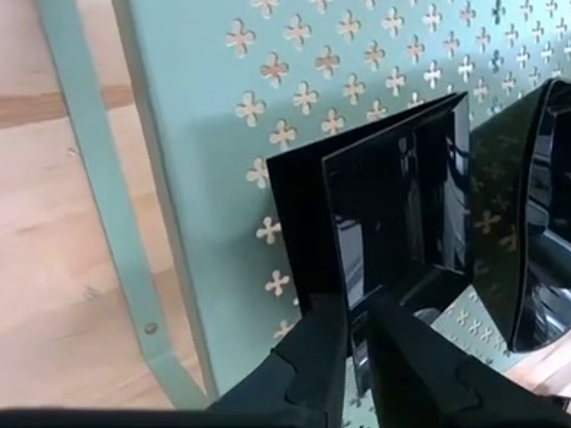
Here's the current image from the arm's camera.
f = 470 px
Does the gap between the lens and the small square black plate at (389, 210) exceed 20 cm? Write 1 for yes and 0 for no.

0

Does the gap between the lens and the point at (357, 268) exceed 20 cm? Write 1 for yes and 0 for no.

0

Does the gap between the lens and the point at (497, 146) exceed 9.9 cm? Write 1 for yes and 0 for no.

1

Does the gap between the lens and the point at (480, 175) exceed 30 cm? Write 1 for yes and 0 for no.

0

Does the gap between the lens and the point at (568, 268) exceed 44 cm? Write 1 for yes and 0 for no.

0

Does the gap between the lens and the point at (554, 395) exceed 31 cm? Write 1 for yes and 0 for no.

1

